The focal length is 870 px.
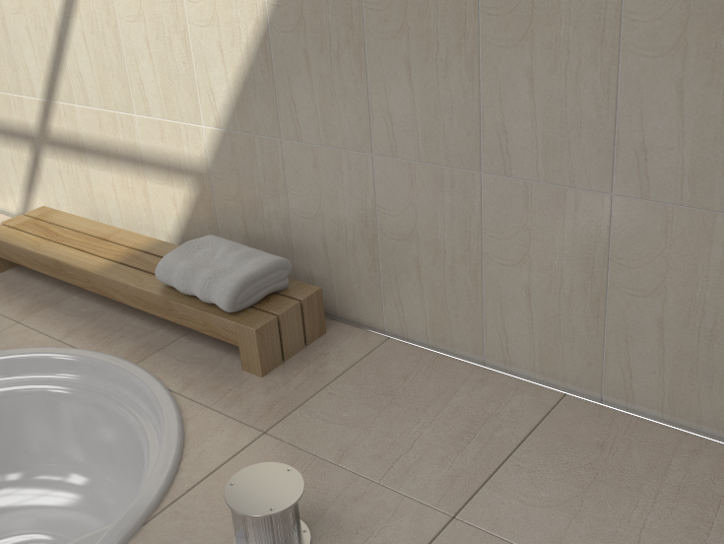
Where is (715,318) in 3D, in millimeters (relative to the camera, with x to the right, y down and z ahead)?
(703, 92, 1775)

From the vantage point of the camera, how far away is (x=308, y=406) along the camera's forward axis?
207cm

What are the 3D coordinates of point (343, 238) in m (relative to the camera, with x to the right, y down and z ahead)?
(-0.05, -0.09, 2.32)

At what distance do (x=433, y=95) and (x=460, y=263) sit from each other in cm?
41

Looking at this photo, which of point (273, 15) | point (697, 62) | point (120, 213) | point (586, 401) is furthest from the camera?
point (120, 213)

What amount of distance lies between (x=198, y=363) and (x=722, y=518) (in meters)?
1.28

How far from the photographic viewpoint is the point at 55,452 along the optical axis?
7.92 ft

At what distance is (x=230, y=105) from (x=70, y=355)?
0.80m

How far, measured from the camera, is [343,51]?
2071mm

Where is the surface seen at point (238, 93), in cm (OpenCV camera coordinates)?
(-33, -48, 234)

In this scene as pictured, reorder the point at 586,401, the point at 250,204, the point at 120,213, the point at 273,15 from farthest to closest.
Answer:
1. the point at 120,213
2. the point at 250,204
3. the point at 273,15
4. the point at 586,401

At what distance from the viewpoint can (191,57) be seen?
2400 mm

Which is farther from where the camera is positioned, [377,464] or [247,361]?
[247,361]

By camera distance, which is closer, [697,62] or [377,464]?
[697,62]

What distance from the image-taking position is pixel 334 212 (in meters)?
2.30

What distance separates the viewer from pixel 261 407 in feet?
6.83

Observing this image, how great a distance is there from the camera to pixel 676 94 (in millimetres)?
1642

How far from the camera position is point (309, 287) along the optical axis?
2325mm

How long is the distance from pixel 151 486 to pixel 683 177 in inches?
48.5

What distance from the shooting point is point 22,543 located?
2.30 meters

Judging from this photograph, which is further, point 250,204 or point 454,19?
point 250,204

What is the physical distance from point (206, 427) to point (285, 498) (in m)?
0.49

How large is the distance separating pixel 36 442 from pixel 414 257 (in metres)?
1.17
